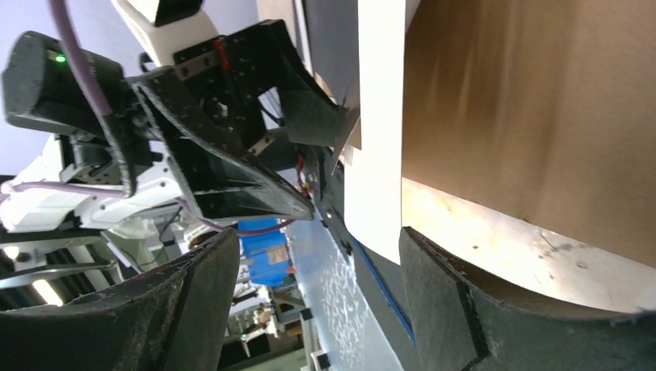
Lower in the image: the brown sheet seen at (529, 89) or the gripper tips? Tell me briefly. The gripper tips are lower in the image.
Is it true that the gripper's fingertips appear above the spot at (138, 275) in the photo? Yes.
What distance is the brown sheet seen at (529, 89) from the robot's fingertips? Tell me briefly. About 10.0 cm.
